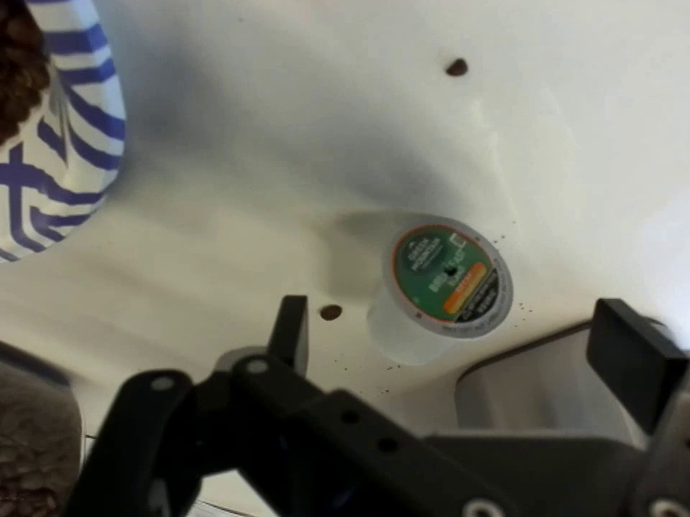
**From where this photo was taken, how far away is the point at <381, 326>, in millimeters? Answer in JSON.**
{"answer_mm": 198}

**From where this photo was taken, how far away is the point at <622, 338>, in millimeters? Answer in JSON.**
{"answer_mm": 140}

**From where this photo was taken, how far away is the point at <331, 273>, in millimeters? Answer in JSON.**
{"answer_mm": 227}

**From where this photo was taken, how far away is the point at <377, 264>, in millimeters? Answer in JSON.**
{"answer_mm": 223}

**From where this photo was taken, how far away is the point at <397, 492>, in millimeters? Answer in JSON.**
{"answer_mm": 73}

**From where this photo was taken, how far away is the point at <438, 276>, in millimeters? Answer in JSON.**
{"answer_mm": 181}

